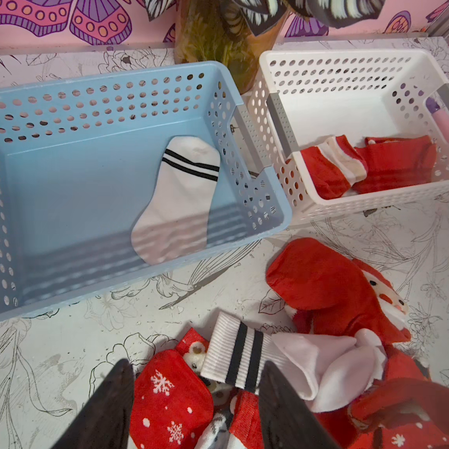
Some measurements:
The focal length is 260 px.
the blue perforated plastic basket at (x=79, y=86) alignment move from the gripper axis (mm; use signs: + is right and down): [-128, -86]
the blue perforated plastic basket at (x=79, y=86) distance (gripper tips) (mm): 299
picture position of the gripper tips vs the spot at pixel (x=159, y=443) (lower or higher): higher
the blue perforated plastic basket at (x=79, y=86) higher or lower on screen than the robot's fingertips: higher
